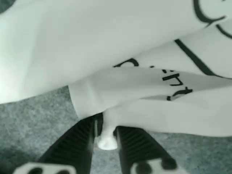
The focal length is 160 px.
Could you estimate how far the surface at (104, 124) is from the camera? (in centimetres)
Roughly 14.0 cm

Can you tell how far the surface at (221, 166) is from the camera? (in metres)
Roughly 0.168 m

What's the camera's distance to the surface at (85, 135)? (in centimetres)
Roughly 12.1 cm

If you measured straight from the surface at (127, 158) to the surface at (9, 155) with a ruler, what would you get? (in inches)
Roughly 4.4 in

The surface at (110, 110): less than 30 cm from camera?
Yes

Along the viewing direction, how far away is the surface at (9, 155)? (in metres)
Roughly 0.144 m

